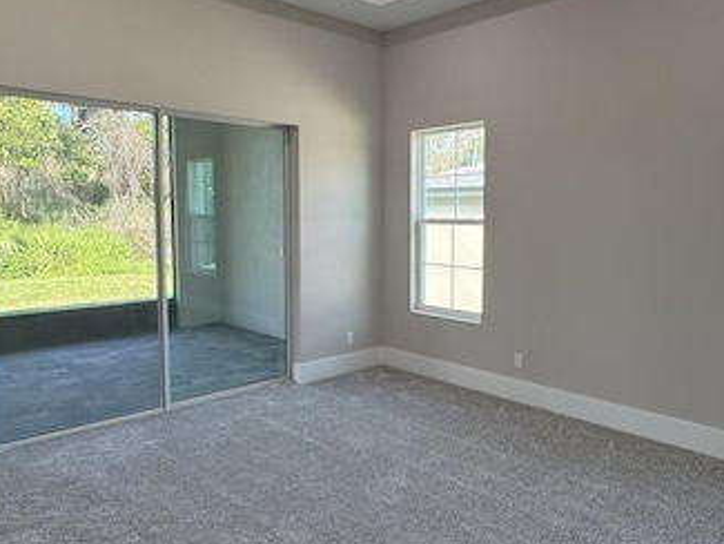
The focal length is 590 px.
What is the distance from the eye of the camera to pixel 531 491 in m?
3.13

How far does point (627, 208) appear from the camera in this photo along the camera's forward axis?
3818 millimetres

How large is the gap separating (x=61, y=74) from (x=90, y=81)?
0.17 meters

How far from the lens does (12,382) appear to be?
4677 mm

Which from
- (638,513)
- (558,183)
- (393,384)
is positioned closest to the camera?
(638,513)

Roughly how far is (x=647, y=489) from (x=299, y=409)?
248 centimetres

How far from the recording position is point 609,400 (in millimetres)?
4007

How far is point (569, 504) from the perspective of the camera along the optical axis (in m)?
2.98

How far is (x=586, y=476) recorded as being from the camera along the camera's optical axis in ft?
10.8

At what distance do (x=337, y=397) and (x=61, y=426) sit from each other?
1935 mm

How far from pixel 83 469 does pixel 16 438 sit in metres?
0.71

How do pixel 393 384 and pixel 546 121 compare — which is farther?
pixel 393 384

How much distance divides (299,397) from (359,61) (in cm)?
304

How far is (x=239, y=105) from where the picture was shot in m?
4.66

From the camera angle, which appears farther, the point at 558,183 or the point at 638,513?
the point at 558,183

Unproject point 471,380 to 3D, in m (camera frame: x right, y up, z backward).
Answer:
(0.96, -0.92, -4.96)

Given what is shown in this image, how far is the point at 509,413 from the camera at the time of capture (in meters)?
4.34

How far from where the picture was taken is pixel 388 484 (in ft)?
10.7

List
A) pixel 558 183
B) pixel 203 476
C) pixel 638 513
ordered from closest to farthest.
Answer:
pixel 638 513 < pixel 203 476 < pixel 558 183

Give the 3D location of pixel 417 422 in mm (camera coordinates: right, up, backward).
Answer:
(422, -1069, -4193)

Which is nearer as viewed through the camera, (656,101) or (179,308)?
(656,101)

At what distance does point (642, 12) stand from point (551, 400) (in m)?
2.78

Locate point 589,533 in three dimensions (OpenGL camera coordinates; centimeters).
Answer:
(108, -123, -271)
